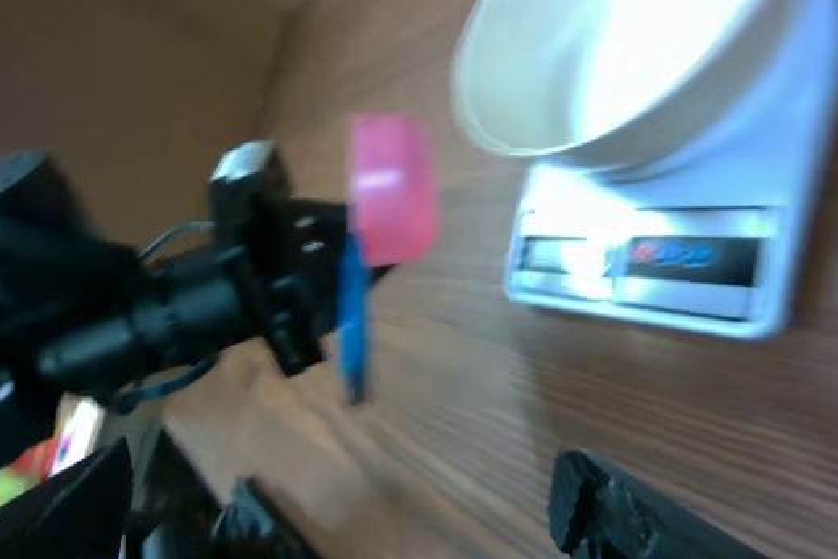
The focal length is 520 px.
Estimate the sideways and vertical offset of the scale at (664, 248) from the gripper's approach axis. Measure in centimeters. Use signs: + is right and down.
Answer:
(+16.6, +2.7)
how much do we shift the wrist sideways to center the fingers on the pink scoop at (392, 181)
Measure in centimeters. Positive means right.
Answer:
+1.8
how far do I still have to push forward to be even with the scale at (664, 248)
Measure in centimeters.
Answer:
18.7
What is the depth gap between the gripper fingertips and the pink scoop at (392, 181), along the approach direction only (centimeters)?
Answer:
15.2
